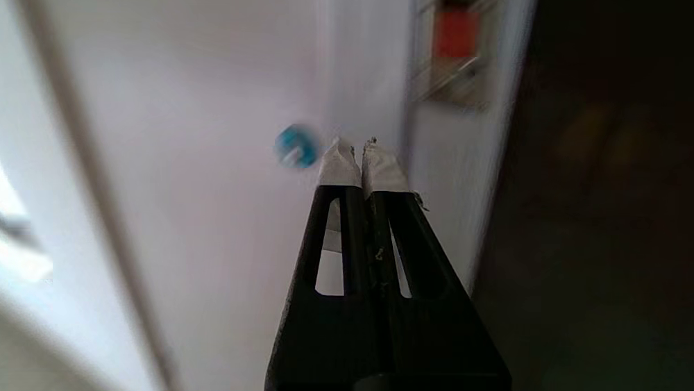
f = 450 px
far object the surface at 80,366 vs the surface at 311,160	The surface at 80,366.
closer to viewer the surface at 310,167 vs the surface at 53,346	The surface at 310,167.
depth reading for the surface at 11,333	1.65 m.
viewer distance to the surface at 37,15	0.63 m.
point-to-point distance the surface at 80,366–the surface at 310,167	1.52 m.
